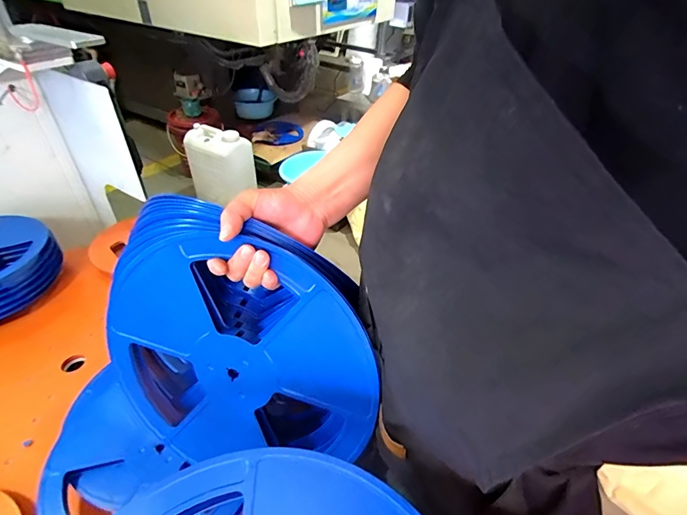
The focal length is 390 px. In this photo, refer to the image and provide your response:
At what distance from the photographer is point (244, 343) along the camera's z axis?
0.419 meters

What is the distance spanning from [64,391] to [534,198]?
3.009 ft

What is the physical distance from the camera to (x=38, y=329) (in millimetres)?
867

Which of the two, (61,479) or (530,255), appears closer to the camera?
(530,255)

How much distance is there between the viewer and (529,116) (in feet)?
0.526

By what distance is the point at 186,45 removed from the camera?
6.680ft

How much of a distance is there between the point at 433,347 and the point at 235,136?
1789 mm

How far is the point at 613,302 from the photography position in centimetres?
14.5

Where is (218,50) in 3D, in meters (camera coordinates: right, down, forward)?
(-0.632, -1.048, 1.947)

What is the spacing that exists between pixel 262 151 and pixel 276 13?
66.3 centimetres

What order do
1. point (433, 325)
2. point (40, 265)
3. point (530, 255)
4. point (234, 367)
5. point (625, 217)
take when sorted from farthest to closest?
point (40, 265) → point (234, 367) → point (433, 325) → point (530, 255) → point (625, 217)

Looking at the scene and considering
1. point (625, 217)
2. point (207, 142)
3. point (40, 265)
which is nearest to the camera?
point (625, 217)

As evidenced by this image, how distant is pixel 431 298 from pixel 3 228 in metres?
1.128

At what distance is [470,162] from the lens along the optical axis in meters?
0.195

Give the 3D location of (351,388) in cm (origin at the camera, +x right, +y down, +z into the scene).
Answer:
(0.9, 13.8, 40.9)

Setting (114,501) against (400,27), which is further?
(400,27)

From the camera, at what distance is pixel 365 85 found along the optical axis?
7.360 ft

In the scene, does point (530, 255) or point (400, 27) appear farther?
point (400, 27)

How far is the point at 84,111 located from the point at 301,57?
1.345 meters

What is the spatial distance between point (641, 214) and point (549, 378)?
0.245 ft

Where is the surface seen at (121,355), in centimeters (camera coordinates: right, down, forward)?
(-26.5, 11.7, 46.3)

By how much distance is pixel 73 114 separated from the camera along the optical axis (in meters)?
1.124

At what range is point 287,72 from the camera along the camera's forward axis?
7.176 ft
